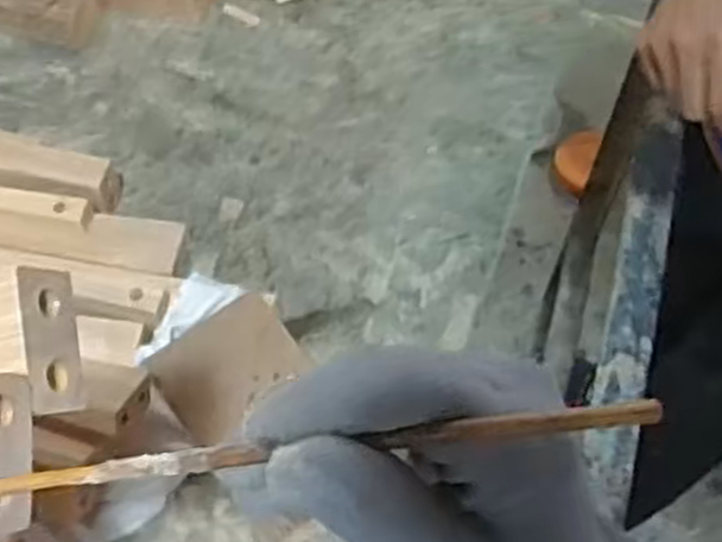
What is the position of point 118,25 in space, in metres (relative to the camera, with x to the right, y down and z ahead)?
(-0.227, -0.229, 0.862)

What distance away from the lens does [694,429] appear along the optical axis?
0.996 meters

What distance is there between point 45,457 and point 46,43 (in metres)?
0.446

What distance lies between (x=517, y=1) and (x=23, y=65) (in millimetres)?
463

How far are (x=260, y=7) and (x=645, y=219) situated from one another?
0.408 m

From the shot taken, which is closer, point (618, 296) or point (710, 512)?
point (618, 296)

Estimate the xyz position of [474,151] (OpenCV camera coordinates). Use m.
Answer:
(0.098, -0.103, 0.791)

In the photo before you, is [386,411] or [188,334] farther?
[188,334]

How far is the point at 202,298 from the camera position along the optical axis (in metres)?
0.690

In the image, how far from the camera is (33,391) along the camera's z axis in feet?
0.944

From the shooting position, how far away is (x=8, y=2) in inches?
33.14

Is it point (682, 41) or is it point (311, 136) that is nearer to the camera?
point (682, 41)

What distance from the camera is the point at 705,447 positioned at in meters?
0.989

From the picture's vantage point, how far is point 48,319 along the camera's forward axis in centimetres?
30.1

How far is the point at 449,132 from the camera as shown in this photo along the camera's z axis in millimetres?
814

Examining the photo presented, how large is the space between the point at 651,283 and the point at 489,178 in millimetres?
159

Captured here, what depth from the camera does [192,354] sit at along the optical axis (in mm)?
667

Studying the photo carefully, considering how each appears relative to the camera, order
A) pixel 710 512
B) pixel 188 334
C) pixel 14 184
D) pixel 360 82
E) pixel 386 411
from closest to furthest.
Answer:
pixel 386 411 → pixel 188 334 → pixel 14 184 → pixel 360 82 → pixel 710 512

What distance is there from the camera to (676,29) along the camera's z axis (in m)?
0.556

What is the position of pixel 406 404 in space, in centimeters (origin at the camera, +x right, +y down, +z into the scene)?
(1.1, 3.1, 21.6)

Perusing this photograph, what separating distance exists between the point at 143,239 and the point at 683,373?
58.9 centimetres

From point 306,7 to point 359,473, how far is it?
727 millimetres

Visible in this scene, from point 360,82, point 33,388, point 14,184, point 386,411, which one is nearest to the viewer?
point 386,411
